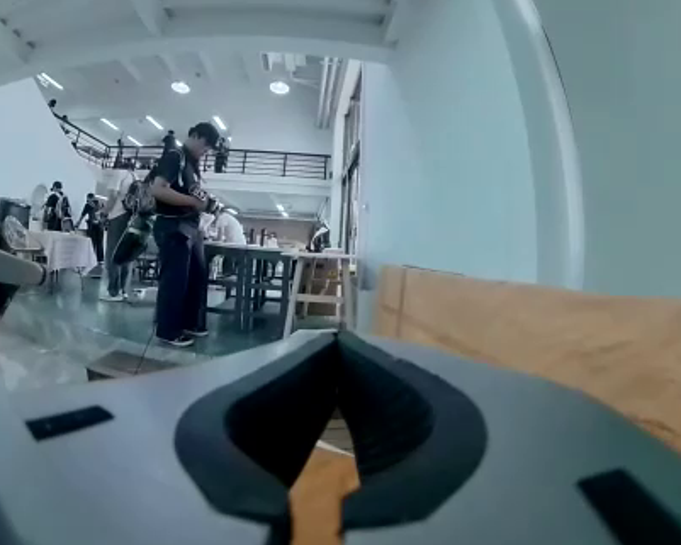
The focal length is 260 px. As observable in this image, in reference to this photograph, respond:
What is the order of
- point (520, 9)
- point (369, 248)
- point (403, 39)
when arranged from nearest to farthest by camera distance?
point (520, 9), point (403, 39), point (369, 248)

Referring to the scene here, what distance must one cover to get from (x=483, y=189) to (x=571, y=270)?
0.381m

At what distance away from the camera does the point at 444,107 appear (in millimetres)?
963

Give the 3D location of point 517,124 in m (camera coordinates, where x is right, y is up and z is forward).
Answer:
(0.526, 0.403, 0.578)

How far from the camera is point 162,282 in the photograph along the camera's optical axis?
5.408 ft

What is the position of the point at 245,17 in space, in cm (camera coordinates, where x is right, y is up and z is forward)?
(-74.3, 188.3, 126.3)

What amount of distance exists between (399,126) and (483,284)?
130.0cm

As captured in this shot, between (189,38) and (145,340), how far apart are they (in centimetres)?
231.9

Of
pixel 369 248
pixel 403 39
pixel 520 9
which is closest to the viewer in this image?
pixel 520 9

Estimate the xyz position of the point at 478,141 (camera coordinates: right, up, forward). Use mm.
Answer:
(503, 447, 773)

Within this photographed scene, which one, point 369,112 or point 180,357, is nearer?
point 180,357

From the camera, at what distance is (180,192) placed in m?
1.478

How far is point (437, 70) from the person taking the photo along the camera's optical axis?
3.183 feet

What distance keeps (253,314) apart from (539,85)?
2341 mm

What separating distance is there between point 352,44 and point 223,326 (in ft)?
8.506

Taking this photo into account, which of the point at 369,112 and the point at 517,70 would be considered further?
the point at 369,112

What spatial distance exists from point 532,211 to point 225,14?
238.3 cm

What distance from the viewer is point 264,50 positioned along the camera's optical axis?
1464mm

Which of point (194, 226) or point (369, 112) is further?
point (369, 112)

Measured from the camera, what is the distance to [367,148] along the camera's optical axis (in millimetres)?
2452

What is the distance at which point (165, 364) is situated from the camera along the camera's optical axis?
5.108 feet

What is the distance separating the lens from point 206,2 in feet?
3.628

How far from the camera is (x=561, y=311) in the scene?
18.59 inches
